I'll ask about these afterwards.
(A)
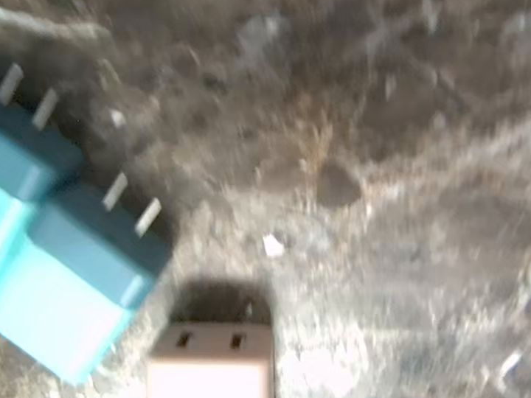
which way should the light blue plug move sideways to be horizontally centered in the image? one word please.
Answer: right
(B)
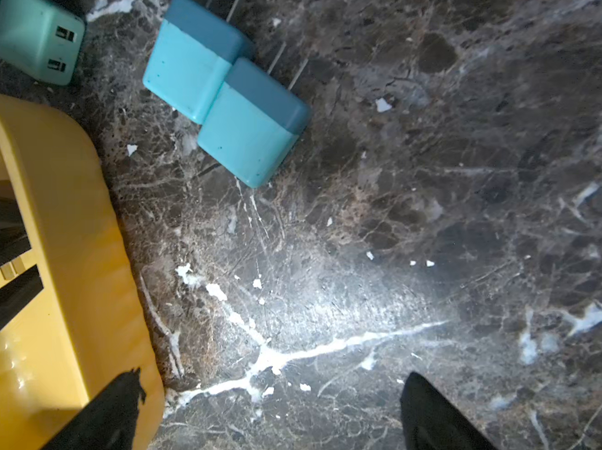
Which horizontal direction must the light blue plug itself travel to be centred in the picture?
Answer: right
